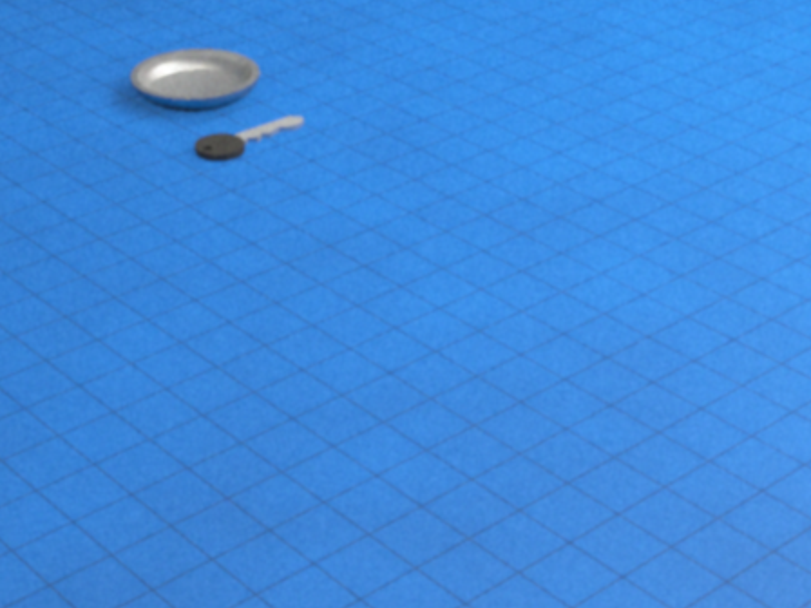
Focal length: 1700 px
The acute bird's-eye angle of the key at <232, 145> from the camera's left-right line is 49°.
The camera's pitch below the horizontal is 30°.
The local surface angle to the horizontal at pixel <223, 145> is 2°.
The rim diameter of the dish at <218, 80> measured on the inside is 50 millimeters.
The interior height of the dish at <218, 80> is 7 millimeters.
